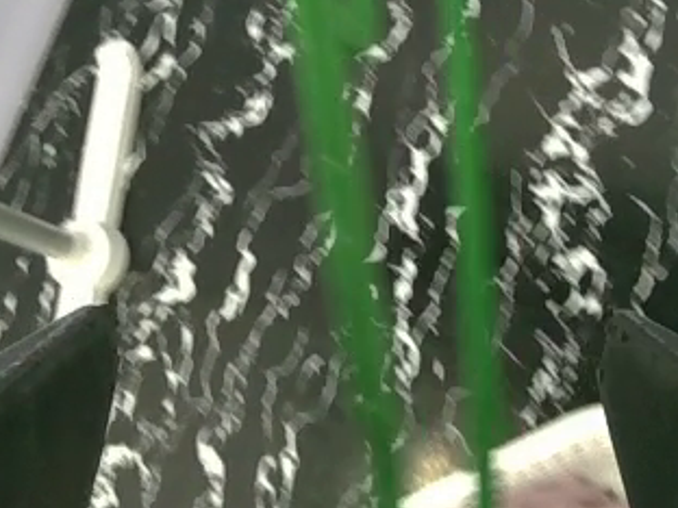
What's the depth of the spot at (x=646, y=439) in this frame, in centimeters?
Approximately 12.7 centimeters.

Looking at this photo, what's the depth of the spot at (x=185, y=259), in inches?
Roughly 26.6 inches.

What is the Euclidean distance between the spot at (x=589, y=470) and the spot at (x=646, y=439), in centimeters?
Estimated: 39.5 centimeters.

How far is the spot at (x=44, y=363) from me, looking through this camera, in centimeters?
Depth: 12.1 centimeters.

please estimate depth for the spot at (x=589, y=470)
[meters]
Close to 0.497 meters.

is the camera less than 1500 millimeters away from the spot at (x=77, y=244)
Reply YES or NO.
YES.

